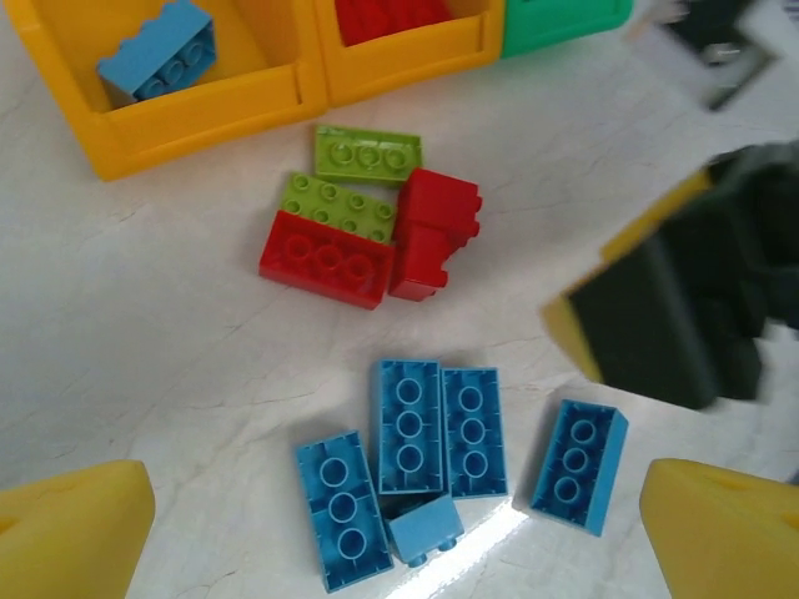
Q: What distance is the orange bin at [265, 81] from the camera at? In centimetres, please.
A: 24.1 cm, roughly.
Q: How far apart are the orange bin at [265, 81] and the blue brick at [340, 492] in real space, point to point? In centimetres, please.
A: About 20.0 cm apart.
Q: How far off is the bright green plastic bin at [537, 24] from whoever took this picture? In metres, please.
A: The bright green plastic bin at [537, 24] sits about 0.309 m away.
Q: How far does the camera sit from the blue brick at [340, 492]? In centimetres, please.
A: I'd say 22.3 cm.
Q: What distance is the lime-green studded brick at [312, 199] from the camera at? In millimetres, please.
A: It's 269 mm away.
